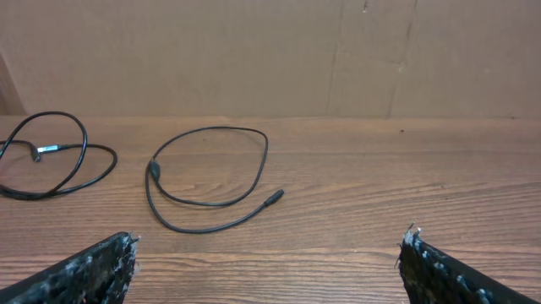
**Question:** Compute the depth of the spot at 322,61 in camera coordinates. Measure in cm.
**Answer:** approx. 57.3cm

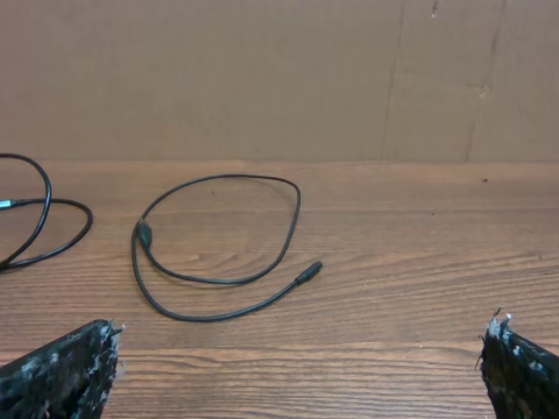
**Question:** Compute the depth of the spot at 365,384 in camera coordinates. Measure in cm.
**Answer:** approx. 26.7cm

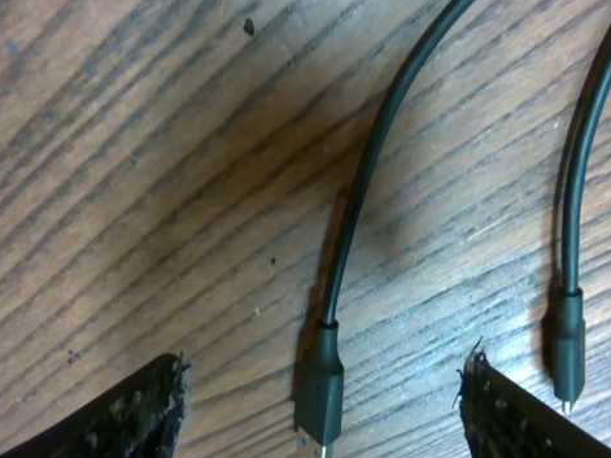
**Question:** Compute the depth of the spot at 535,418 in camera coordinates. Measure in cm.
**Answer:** approx. 6.4cm

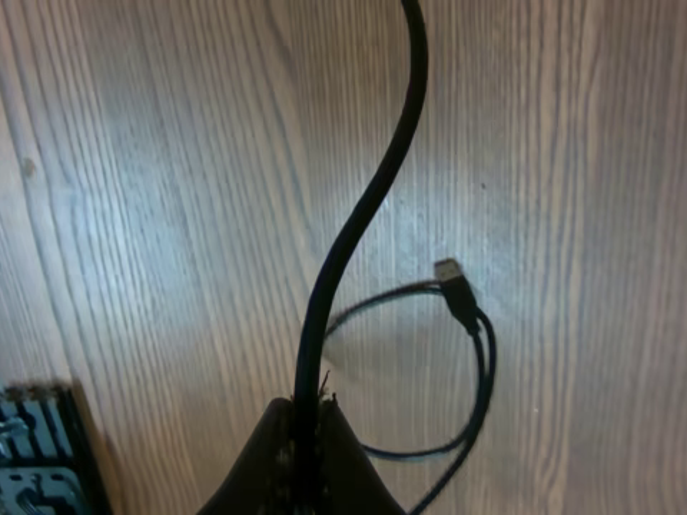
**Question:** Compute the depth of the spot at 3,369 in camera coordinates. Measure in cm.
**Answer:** approx. 34.0cm

